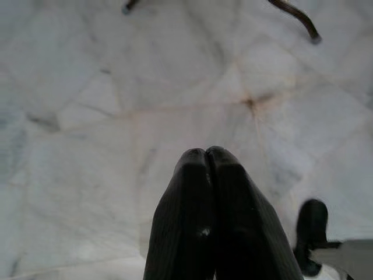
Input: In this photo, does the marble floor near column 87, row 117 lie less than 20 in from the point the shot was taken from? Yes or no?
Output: no
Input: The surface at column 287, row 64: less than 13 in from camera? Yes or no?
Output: no
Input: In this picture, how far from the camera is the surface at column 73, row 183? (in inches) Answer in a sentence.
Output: The camera is 28.2 in from the surface at column 73, row 183.
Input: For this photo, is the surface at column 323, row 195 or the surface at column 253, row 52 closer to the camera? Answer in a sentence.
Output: The surface at column 323, row 195 is closer.
